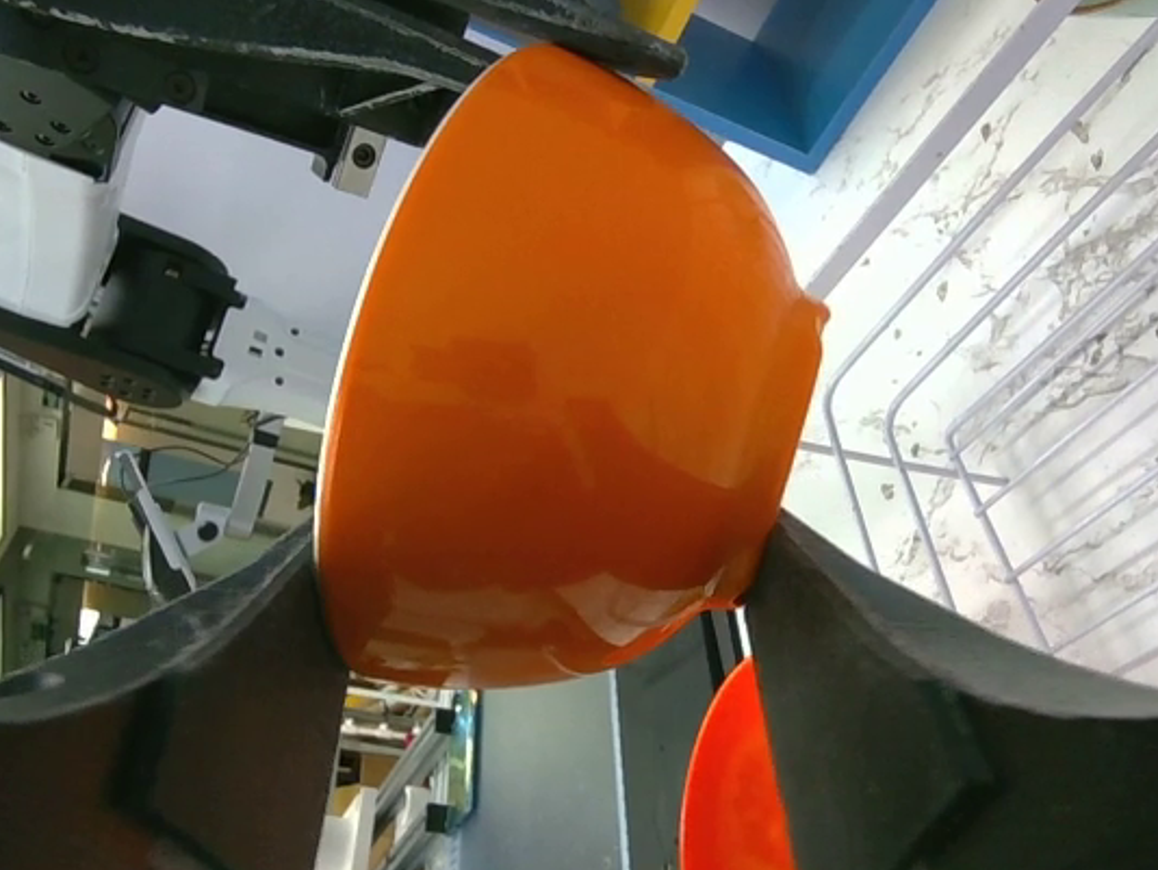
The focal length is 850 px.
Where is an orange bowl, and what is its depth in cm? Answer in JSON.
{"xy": [580, 361], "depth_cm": 10.4}
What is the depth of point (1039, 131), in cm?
39.4
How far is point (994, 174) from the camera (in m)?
0.41
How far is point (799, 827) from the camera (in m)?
0.11
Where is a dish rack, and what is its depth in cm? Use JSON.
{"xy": [1048, 541], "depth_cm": 32.8}
